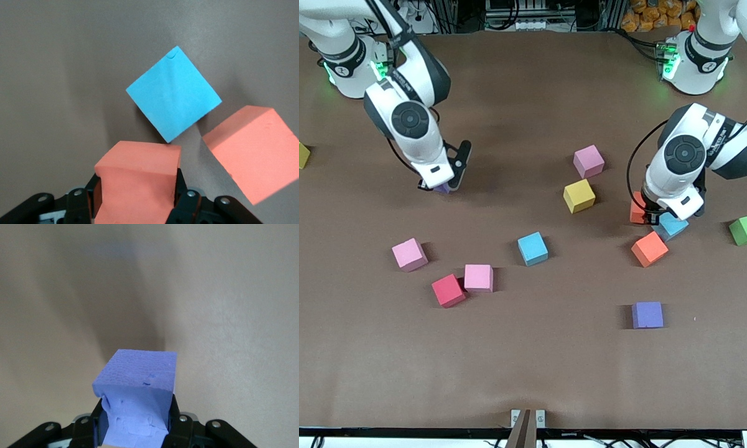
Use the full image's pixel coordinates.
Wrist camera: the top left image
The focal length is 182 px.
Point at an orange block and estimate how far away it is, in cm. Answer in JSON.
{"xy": [138, 179], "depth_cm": 12.6}
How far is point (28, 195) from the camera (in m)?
0.25
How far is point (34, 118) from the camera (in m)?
0.24
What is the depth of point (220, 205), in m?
0.10
